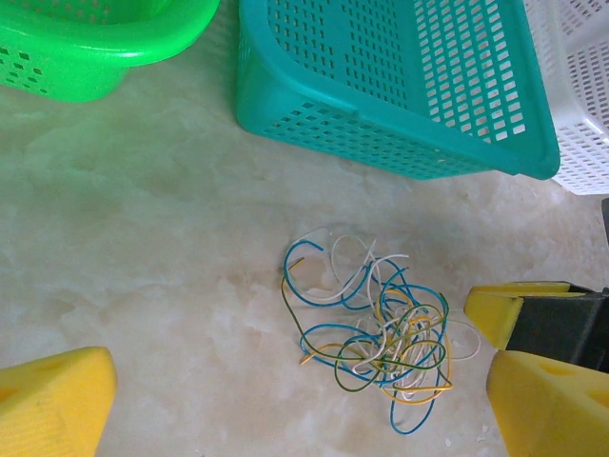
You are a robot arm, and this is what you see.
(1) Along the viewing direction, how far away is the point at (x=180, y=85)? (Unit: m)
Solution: 0.257 m from the camera.
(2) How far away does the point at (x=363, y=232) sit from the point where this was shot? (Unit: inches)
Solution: The depth is 12.0 in.
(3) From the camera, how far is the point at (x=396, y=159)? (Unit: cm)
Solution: It's 29.1 cm away.
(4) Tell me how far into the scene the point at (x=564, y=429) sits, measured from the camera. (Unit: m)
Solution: It's roughly 0.069 m from the lens.
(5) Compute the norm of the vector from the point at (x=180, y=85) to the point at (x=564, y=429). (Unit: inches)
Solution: I get 10.5 in.
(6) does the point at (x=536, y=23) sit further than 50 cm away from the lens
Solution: No.
